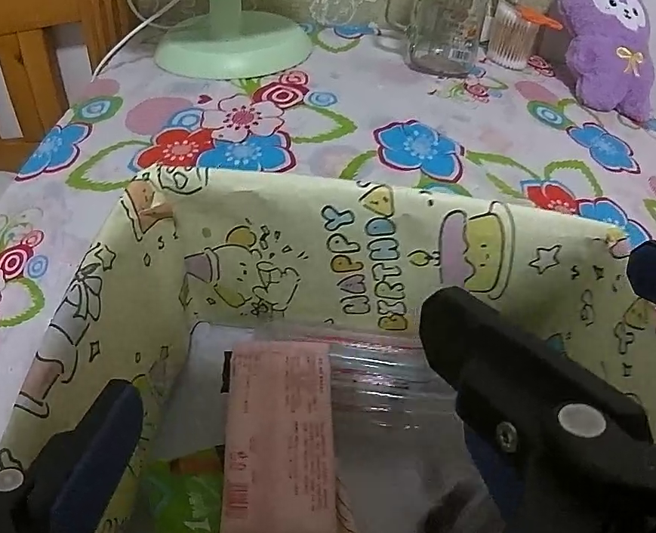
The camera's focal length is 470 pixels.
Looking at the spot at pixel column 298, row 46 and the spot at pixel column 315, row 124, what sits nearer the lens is the spot at pixel column 315, row 124.
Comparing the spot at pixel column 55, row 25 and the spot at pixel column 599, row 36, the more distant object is the spot at pixel column 55, row 25.
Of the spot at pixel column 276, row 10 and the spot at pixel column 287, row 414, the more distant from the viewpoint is the spot at pixel column 276, row 10.
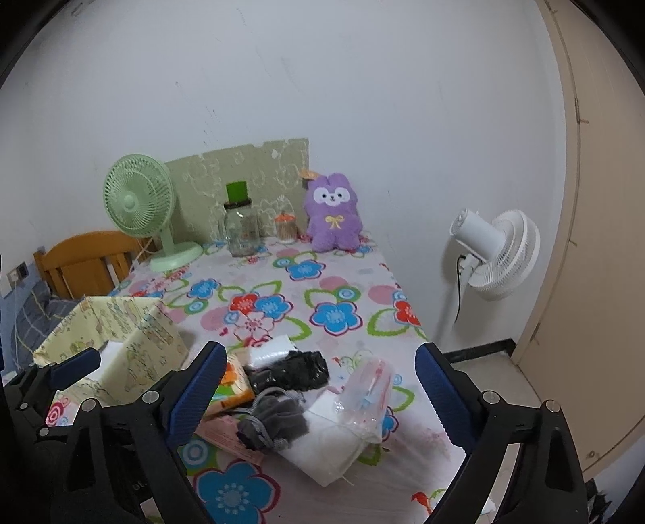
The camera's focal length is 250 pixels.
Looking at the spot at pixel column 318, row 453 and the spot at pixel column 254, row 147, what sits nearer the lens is the spot at pixel column 318, row 453.
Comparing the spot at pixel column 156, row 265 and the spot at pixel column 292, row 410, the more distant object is the spot at pixel column 156, row 265.
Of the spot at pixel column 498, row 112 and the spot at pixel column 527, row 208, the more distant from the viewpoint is the spot at pixel column 527, row 208.
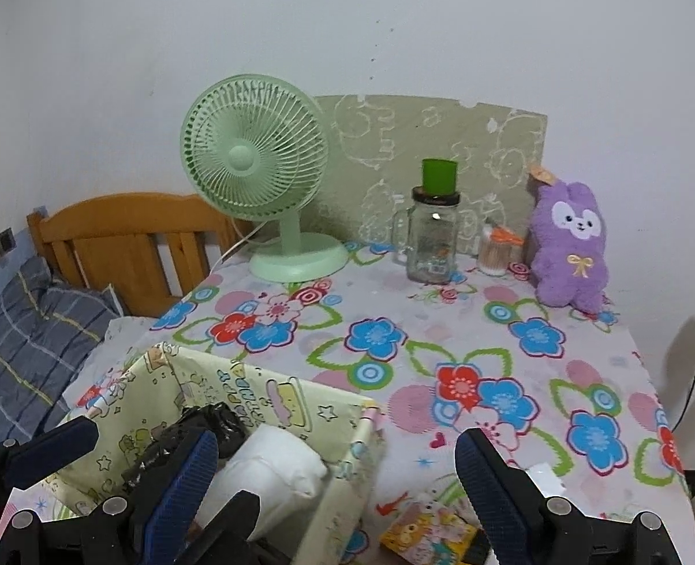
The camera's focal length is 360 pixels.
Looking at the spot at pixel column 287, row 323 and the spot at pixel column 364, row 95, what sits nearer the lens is the spot at pixel column 287, row 323.
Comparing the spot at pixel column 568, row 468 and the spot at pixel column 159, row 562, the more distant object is the spot at pixel column 568, row 468.
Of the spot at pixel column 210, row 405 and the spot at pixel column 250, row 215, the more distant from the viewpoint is the spot at pixel column 250, row 215.
